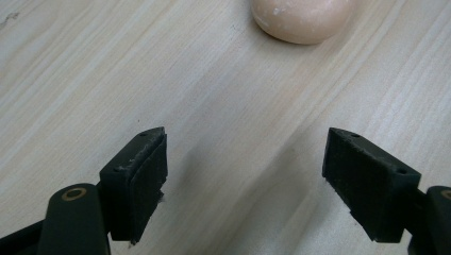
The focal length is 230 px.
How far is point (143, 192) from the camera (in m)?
0.07
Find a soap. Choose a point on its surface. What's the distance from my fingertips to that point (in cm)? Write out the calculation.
Where the fingertips would meet: at (245, 142), depth: about 11.4 cm
Soap: at (300, 20), depth: about 11.1 cm
Forward = object depth - fingertip depth = 11.1 - 11.4 = -0.3 cm
Right of the fingertips: about 2.7 cm
Down from the fingertips: about -5.9 cm
Straight-line distance = sqrt(forward^2 + right^2 + down^2) = sqrt((-0.3)^2 + 2.7^2 + (-5.9)^2) = 6.5 cm
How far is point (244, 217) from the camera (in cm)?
11.7
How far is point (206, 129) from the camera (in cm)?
12.5
